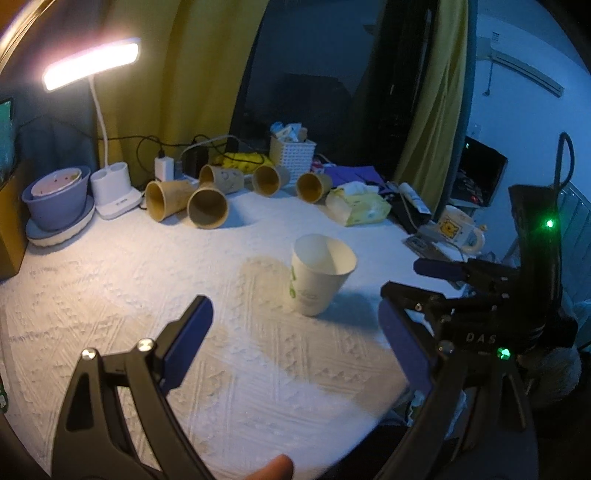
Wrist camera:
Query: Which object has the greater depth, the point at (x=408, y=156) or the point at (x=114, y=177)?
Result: point at (x=408, y=156)
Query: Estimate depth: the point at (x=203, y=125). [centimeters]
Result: 44.7
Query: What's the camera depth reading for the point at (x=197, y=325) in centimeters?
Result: 9.3
